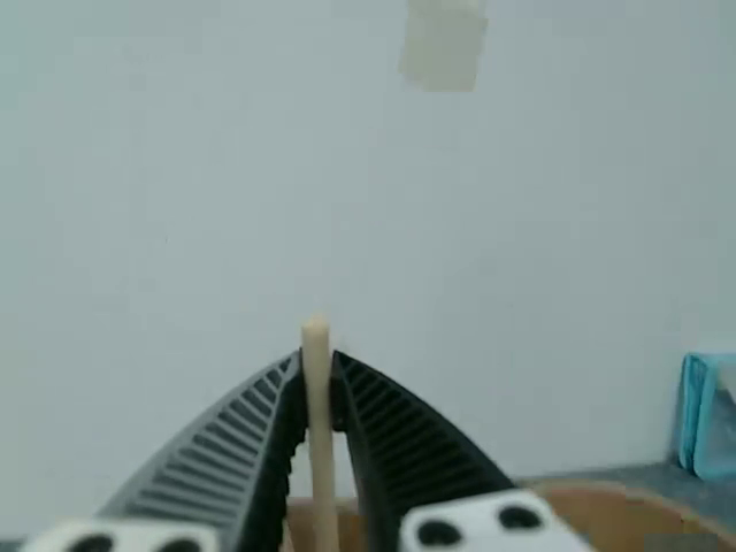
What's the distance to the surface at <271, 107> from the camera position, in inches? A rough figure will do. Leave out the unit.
12
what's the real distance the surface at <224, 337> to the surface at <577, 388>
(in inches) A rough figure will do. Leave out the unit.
11
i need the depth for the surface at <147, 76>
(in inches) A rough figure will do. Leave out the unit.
11
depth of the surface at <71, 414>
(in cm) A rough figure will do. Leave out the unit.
33
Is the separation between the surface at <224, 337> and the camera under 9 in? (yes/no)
no
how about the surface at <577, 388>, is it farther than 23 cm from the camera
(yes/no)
yes
